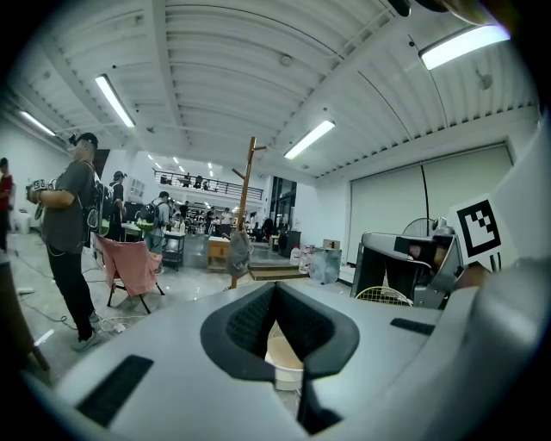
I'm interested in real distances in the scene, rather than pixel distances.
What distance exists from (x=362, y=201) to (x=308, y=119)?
240.7 cm

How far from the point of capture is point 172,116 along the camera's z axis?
1532 millimetres

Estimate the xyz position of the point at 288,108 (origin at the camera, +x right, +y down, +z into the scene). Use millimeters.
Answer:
(213, -1773, 1693)

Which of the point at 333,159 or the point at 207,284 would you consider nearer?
the point at 207,284

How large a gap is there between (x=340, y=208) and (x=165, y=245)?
4654 mm

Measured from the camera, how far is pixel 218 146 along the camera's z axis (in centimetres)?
292.3

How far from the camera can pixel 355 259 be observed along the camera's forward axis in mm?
3014

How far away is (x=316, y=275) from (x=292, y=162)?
312.3 cm

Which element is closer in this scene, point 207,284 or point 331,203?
point 207,284

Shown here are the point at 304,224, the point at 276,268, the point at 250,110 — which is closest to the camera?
the point at 250,110

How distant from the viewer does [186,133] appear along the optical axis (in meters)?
2.321

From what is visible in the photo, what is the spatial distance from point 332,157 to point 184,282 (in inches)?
169.65

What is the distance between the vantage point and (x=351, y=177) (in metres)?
3.136

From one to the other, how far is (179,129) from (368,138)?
3.778 metres

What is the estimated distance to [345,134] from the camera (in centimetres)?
207.2

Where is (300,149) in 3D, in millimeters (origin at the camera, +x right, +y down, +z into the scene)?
(461, -1315, 2248)

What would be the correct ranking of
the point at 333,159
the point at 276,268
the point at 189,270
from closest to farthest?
the point at 189,270 < the point at 333,159 < the point at 276,268

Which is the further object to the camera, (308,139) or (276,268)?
(276,268)

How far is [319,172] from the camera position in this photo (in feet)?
12.859

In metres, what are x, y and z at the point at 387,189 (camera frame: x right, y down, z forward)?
(2.619, -0.690, 2.444)

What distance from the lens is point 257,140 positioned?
2.657 m

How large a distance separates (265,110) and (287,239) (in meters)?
3.558

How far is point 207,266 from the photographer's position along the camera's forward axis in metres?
2.810
